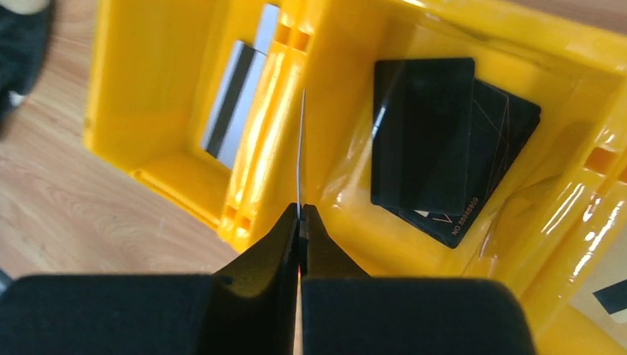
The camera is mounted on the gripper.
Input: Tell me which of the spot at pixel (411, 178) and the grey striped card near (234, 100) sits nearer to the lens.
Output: The spot at pixel (411, 178)
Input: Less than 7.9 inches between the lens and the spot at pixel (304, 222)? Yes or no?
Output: Yes
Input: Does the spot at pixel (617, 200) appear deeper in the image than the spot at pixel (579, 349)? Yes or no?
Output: No
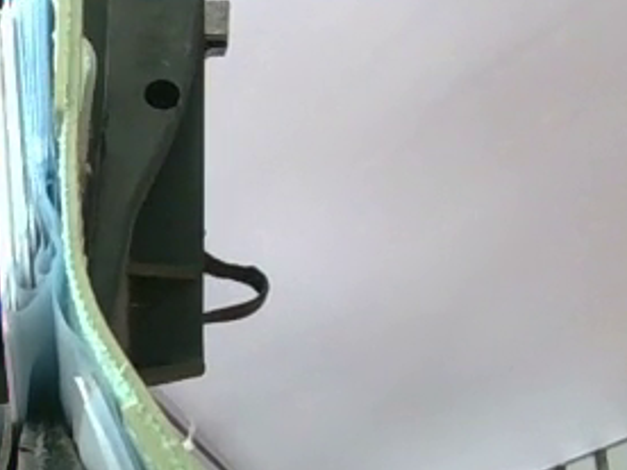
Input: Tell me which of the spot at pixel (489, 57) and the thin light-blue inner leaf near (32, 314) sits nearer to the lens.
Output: The thin light-blue inner leaf near (32, 314)
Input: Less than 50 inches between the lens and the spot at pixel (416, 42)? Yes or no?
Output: Yes
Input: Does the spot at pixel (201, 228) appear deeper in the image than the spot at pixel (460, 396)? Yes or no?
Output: No
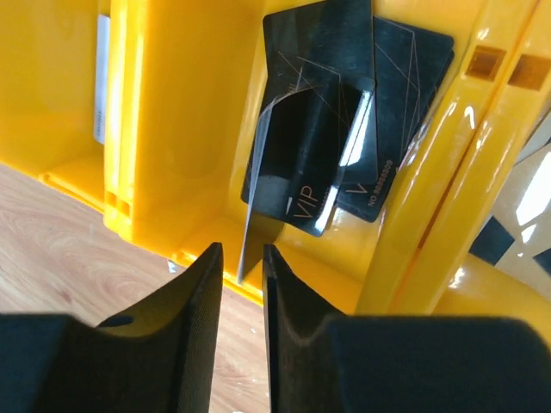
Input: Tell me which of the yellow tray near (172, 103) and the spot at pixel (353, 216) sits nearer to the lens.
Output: The yellow tray near (172, 103)
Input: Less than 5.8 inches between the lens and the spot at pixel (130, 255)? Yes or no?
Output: No
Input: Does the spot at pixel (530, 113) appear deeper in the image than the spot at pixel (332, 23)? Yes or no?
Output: No
